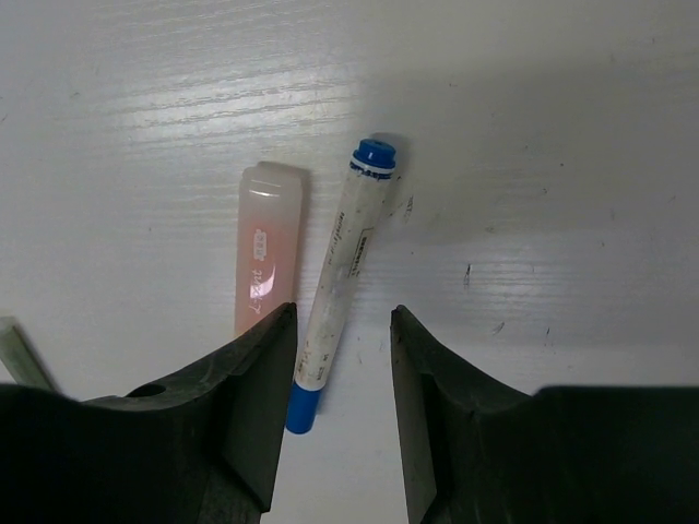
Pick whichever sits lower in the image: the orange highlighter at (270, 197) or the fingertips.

the fingertips

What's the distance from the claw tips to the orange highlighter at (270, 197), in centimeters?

5.1

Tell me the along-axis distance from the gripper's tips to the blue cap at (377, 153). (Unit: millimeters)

37

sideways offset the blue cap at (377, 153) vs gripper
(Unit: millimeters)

right: 12

